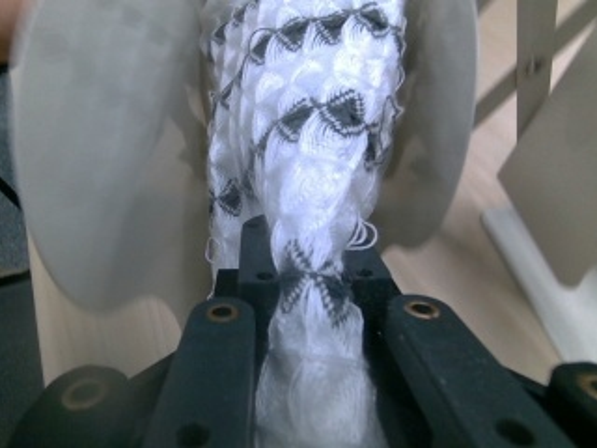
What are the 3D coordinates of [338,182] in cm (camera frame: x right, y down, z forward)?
(0.8, -0.9, 8.5)

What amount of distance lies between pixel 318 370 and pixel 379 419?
1.3 centimetres

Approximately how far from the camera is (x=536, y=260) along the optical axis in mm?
241

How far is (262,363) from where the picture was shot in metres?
0.07

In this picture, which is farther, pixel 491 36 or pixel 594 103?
pixel 491 36

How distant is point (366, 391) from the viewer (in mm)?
71

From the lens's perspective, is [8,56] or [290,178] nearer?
[290,178]

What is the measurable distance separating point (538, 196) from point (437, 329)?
18.2 cm

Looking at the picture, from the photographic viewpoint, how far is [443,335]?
6.8 centimetres

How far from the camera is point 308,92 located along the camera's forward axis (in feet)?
0.30

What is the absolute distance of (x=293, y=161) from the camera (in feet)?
0.28

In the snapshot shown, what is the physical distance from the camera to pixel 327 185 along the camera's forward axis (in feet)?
0.28

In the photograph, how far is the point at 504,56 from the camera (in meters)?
0.36

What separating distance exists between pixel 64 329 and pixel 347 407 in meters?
0.19

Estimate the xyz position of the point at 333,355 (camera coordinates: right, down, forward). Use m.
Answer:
(0.006, 0.023, 0.072)

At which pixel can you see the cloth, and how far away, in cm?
(305,112), 8.9 cm

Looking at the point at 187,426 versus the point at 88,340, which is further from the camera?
the point at 88,340

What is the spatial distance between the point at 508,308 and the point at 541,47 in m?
0.13
